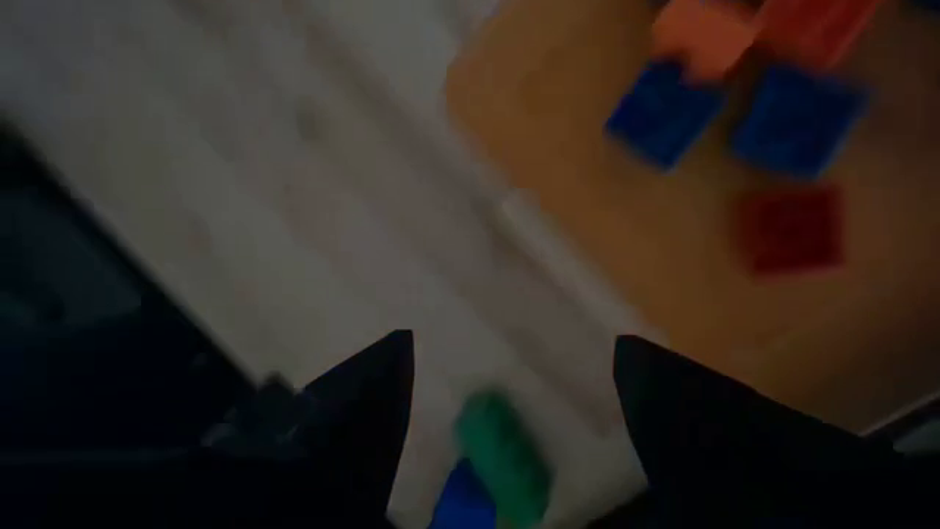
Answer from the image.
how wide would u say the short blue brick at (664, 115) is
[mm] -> The estimated width of the short blue brick at (664, 115) is 31 mm.
